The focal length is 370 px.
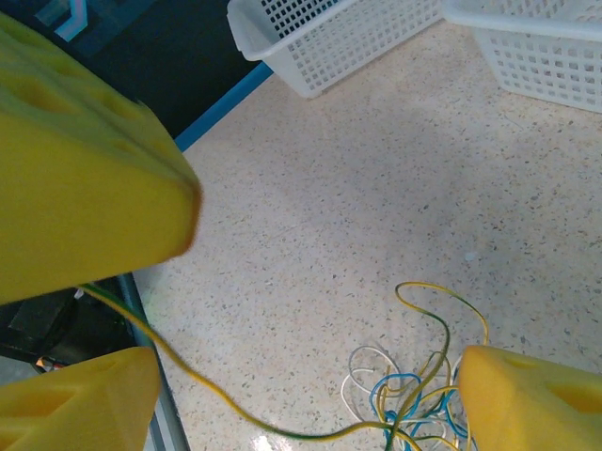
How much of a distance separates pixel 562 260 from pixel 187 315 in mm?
345

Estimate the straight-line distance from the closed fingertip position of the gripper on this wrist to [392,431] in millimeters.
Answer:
192

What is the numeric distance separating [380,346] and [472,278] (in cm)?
8.8

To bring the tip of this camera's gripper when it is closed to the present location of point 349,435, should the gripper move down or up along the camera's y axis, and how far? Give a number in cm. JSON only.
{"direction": "down", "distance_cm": 11.3}

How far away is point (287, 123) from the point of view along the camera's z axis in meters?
0.509

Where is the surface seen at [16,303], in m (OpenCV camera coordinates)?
(-0.249, 0.065, 0.318)

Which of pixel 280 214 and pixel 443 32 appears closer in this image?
pixel 280 214

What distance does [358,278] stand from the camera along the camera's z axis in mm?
328

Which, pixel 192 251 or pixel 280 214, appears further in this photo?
pixel 192 251

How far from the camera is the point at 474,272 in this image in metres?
0.285

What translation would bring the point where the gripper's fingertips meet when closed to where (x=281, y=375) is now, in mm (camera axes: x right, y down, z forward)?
(-19, 89, 217)

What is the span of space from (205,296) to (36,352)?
0.157 m

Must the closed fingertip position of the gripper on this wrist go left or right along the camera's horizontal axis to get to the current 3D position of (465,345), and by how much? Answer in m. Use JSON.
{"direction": "right", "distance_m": 0.114}

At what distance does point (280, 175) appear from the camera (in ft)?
1.491

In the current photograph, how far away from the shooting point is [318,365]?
300 millimetres

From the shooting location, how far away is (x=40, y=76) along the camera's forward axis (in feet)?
0.200

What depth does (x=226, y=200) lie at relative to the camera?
1.563ft

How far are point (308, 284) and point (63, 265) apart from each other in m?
0.299

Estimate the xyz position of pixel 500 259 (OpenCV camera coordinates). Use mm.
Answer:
(152, 23, 281)

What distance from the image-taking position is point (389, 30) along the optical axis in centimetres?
45.6

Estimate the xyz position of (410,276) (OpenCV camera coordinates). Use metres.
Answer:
(0.090, 0.040, 0.307)

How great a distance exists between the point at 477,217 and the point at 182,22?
53.2 centimetres

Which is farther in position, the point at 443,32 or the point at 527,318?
the point at 443,32

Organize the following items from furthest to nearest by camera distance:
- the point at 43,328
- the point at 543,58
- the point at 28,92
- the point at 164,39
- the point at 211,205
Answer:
the point at 164,39, the point at 211,205, the point at 43,328, the point at 543,58, the point at 28,92

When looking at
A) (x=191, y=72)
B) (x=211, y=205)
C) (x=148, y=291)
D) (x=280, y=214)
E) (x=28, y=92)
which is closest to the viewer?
(x=28, y=92)

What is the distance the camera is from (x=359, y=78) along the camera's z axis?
0.490 metres

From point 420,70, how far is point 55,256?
470mm
